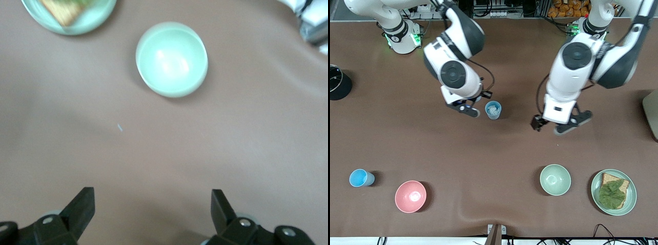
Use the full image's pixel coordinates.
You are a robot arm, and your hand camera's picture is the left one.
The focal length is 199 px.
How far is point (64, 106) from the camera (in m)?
0.430
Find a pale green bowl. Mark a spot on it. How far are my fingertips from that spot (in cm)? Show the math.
Where the fingertips would meet: pixel (153, 199), depth ≈ 16.4 cm
Pale green bowl: pixel (172, 59), depth ≈ 42.4 cm
Ahead = object depth - fingertip depth = 42.4 - 16.4 = 26.0 cm
Right of the fingertips ≈ 2.4 cm
Down from the fingertips ≈ -20.2 cm
Straight-line distance = √(ahead² + right² + down²) = √(26.0² + 2.4² + (-20.2)²) = 33.0 cm
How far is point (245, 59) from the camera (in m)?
0.438
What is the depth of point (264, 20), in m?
0.437
